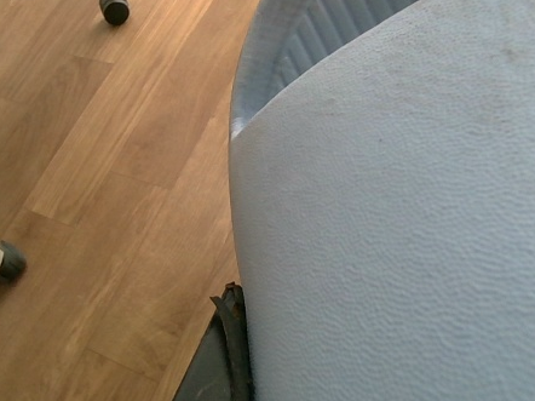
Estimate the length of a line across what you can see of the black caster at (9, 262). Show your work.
True size ≈ 5.3 cm
Endpoints: (3, 283), (15, 247)
Size in pixels = √((15 − 3)² + (283 − 247)²) = 38 px
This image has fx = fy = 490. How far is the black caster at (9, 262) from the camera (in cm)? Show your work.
Distance from the camera = focal length × true size / size in pixels = 490 × 5.3 / 38 = 68.3 cm
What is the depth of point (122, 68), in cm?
86.8
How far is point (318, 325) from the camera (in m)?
0.066
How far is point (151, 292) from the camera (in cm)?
62.5
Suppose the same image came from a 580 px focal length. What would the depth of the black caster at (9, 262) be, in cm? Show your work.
Distance from the camera = focal length × true size / size in pixels = 580 × 5.3 / 38 = 80.9 cm
